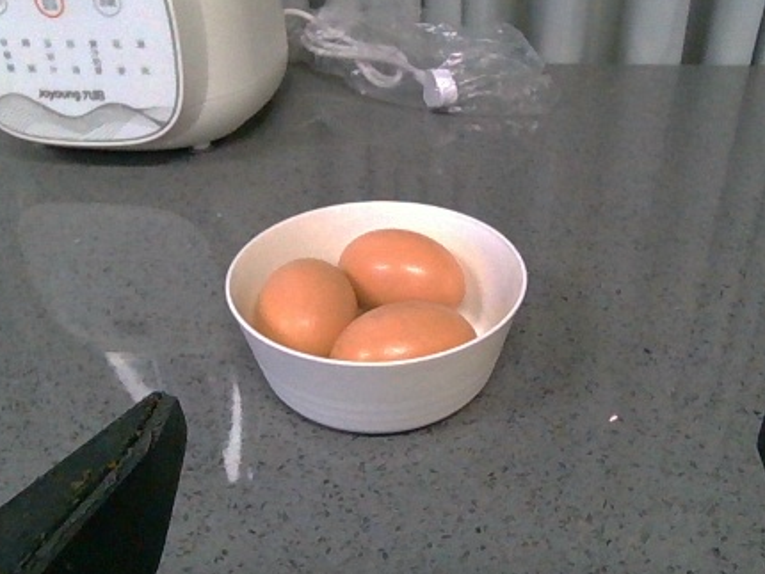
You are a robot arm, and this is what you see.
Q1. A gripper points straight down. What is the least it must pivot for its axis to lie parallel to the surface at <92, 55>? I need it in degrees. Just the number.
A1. 1

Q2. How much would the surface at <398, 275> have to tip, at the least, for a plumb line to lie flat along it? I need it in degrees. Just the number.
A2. 51

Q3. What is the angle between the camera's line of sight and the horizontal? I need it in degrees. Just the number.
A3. 33

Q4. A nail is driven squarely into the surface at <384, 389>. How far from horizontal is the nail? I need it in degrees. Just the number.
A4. 15

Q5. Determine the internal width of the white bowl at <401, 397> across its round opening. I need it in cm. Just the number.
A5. 11

